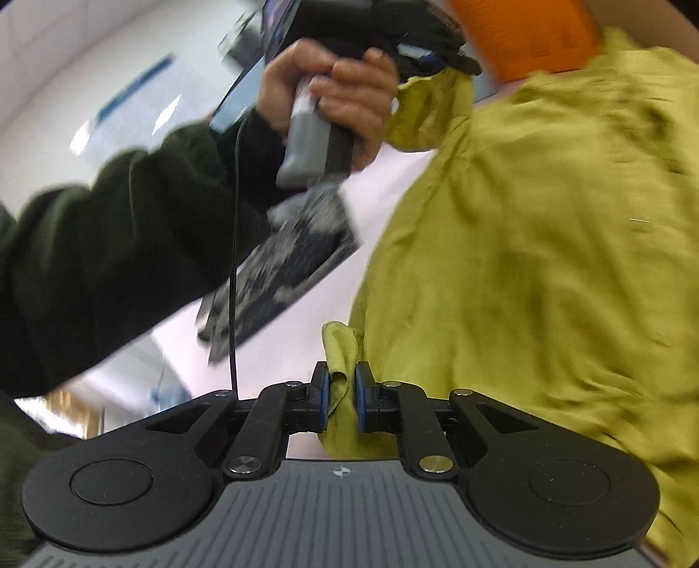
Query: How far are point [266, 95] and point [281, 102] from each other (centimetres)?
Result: 1.3
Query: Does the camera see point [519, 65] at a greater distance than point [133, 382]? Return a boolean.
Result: false
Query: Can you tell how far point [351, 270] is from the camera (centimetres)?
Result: 36.5
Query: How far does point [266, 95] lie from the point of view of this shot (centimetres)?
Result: 19.8
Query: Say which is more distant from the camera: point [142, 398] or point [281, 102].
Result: point [142, 398]
